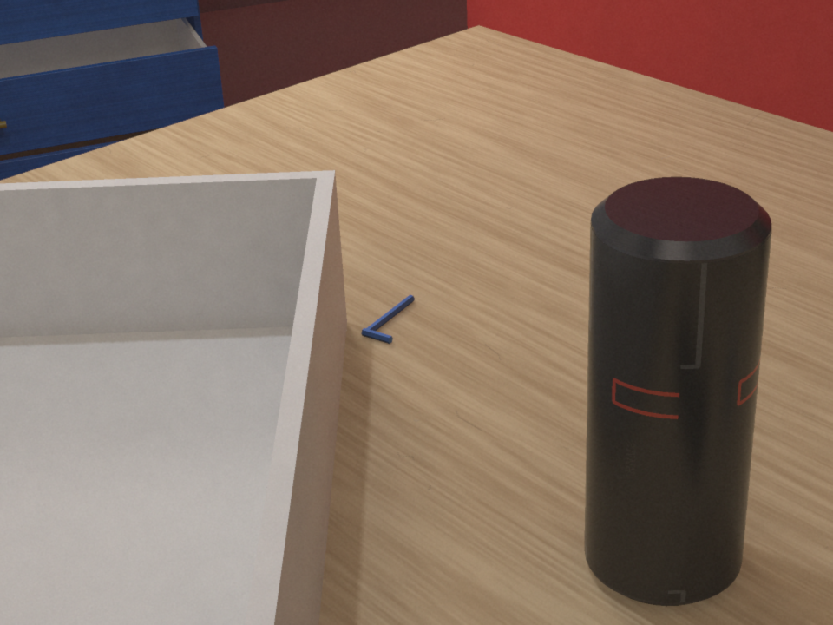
How far is the can at 672,384 from the hex key at 384,319?
[1] 235 millimetres
[2] 387 millimetres
=> [1] 235 millimetres
Check whether the distance from the camera to the hex key at 384,319 exceeds 1000 millimetres.
[1] Yes
[2] No
=> [2] No
how far point 137,450 from point 79,550
[1] 62 millimetres
[2] 34 millimetres
=> [1] 62 millimetres
For this image, determine the depth of the can at 672,384.
[1] 1534 millimetres
[2] 2956 millimetres
[3] 413 millimetres
[4] 795 millimetres
=> [3] 413 millimetres
Which one is more in the foreground, point 700,398 or point 571,539?
[1] point 700,398
[2] point 571,539
=> [1] point 700,398
Camera distance of point 137,542?
[1] 111 millimetres
[2] 235 millimetres
[3] 496 millimetres
[4] 1049 millimetres
=> [3] 496 millimetres
Determine whether point 137,450 is positioned farther from the camera than point 755,596.
[1] Yes
[2] No
=> [1] Yes
Need depth of point 79,550 from the camera.
[1] 719 millimetres
[2] 493 millimetres
=> [2] 493 millimetres
